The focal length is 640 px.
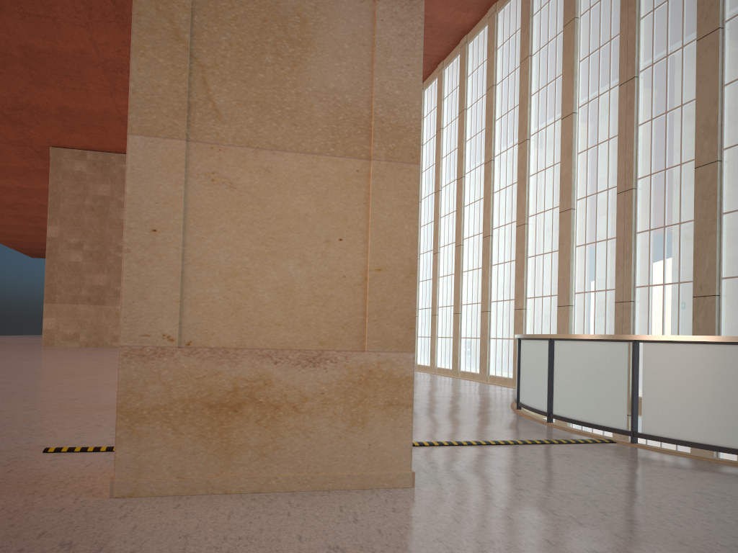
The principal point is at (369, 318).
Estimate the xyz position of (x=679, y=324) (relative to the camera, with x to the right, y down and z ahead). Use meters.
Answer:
(8.66, 0.17, 17.80)

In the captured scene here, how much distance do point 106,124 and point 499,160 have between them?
33667 millimetres

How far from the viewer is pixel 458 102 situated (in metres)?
33.5

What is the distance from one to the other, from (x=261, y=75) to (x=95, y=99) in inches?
1692

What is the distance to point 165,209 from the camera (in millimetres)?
6295

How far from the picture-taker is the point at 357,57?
6.88m

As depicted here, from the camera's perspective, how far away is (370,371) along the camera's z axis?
6.81 meters

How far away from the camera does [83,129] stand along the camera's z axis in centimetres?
5028

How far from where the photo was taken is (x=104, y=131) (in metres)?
50.7

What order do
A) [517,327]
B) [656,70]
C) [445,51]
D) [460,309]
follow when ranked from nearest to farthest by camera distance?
[656,70] < [517,327] < [460,309] < [445,51]

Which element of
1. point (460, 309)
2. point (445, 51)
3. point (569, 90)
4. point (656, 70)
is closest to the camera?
point (656, 70)

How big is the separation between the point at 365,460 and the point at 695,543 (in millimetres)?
3141

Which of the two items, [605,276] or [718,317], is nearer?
[718,317]

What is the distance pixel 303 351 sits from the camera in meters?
6.62

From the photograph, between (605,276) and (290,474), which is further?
(605,276)

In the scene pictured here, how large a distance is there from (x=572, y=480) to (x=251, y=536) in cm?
409

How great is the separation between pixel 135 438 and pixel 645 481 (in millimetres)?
5736

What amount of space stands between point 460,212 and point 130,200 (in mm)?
27757

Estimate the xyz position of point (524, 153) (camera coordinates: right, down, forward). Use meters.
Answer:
(6.45, -6.84, 26.48)

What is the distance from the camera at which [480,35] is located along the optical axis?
31538 mm

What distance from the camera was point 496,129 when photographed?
29.4m

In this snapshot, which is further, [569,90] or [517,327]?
[517,327]

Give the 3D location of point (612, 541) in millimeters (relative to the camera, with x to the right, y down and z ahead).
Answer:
(1987, 1822, 5211)
